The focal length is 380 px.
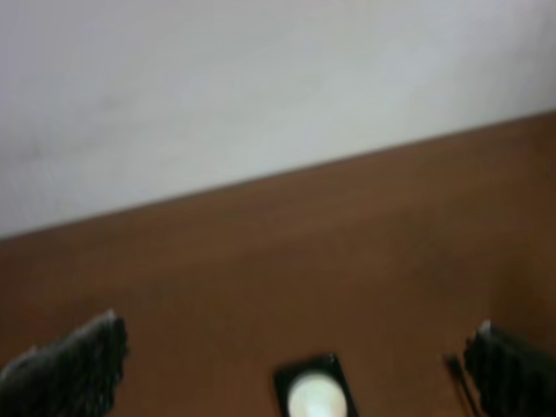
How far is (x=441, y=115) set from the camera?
0.65 meters

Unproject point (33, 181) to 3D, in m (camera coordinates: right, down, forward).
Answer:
(-0.337, -0.038, 0.543)

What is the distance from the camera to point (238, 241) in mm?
548

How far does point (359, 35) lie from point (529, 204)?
0.36 meters

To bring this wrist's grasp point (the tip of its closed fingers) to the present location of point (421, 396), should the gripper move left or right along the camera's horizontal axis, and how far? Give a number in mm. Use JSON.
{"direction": "right", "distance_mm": 137}

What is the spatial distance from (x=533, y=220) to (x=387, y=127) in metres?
0.27

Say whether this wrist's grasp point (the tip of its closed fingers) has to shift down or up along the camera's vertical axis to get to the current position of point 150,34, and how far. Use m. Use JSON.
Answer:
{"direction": "up", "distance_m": 0.243}

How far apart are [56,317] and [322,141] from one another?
1.468ft

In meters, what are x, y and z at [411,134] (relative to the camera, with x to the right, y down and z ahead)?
(0.241, -0.132, 0.661)

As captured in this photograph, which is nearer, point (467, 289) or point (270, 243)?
point (467, 289)

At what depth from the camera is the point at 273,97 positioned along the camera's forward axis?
0.55 metres

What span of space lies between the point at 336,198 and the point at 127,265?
0.32 m

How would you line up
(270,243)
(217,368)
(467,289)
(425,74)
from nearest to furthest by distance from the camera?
(217,368)
(467,289)
(270,243)
(425,74)

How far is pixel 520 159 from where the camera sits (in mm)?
630

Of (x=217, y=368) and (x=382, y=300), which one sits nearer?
(x=217, y=368)

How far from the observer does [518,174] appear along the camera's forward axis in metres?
0.60

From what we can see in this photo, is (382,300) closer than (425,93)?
Yes

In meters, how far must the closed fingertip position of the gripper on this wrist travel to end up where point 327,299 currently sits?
0.38

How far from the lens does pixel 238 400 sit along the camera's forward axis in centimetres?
38.4

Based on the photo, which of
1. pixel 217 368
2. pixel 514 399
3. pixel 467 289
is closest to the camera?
pixel 514 399

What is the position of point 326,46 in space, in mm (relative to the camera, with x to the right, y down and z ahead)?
(68, -226, 522)

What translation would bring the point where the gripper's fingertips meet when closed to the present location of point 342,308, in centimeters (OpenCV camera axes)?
(7.2, 8.7, 35.4)

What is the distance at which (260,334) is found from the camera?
17.16 inches

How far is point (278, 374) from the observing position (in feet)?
1.30

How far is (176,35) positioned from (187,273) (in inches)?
11.89

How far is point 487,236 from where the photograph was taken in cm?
50.8
